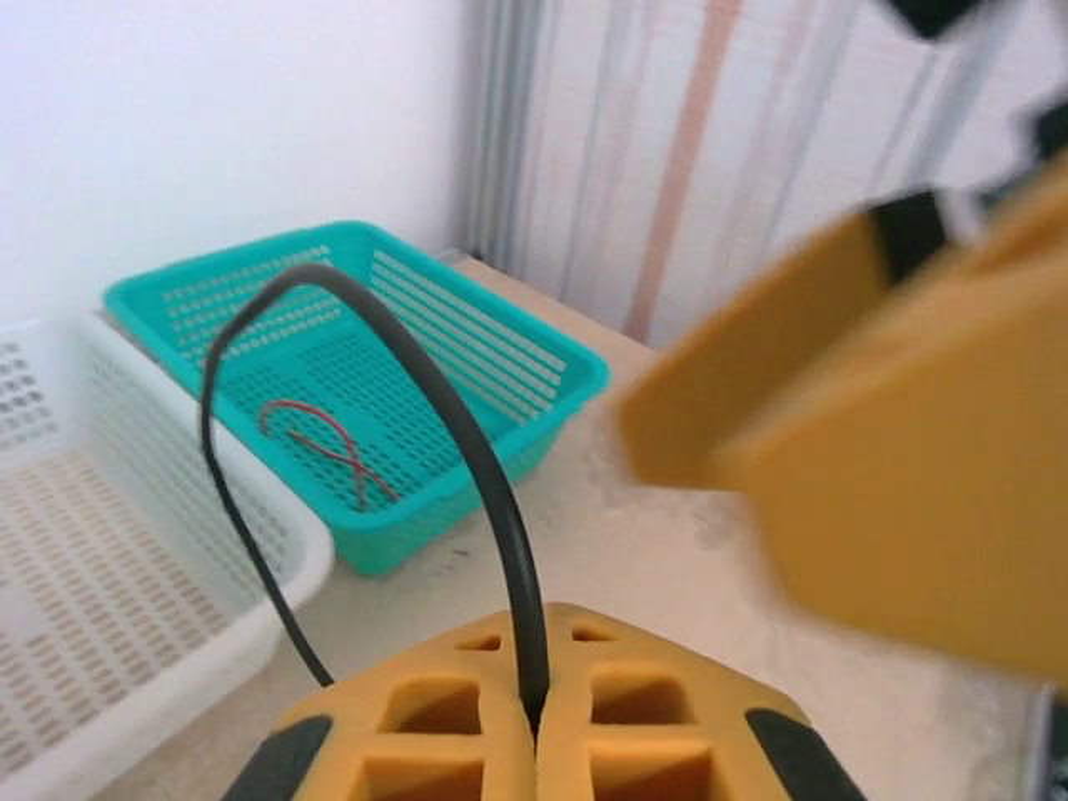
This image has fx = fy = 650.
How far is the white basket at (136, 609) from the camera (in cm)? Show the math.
True size: about 25.8 cm
Edges: (140, 354), (140, 758)
Apparent size = 758 - 354 = 404 px
Distance from the camera = focal length * true size / apparent size = 650 * 25.8 / 404 = 41.5 cm
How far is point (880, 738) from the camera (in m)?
0.42
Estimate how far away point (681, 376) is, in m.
0.12
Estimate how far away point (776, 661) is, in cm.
45.3
